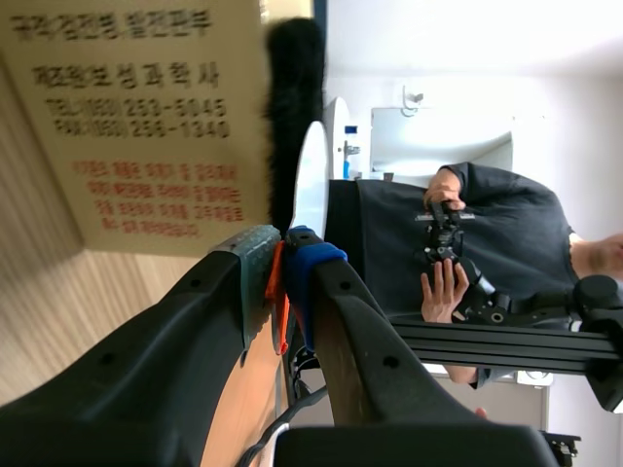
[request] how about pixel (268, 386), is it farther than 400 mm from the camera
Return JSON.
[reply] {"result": true}
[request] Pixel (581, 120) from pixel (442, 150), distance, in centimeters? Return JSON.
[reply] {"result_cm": 93.1}
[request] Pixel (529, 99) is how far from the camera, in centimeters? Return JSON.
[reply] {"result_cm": 248.5}
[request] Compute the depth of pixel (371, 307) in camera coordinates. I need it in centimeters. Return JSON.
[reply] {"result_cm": 8.0}
